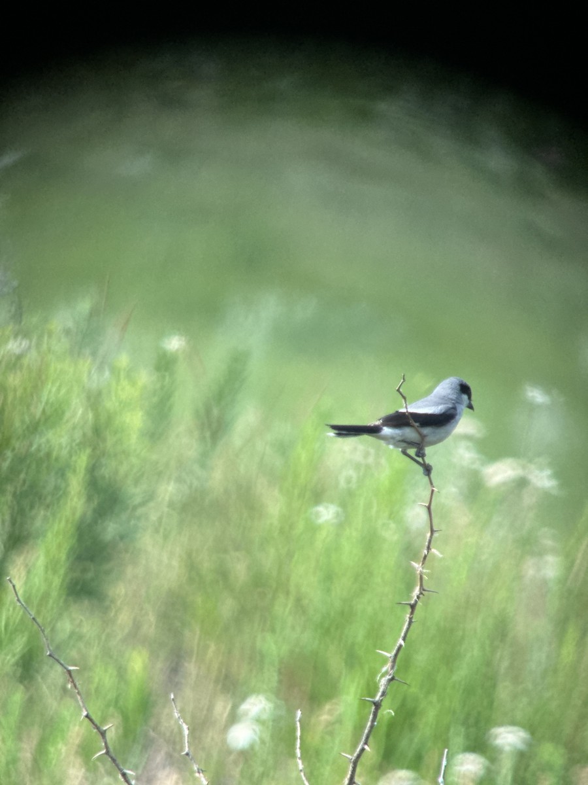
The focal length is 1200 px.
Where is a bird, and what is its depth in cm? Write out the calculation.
Pixel: (423, 417)
Edges: (330, 436), (470, 401)
Size in pixels = sqrt((470 - 330)^2 + (436 - 401)^2) = 144 px
Actual size: about 20.0 cm
Distance = focal length * actual size / size in pixels = 1200 * 20.0 / 144 = 166.7 cm
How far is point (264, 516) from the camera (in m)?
1.997
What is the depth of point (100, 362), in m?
1.946
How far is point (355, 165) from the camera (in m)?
1.799
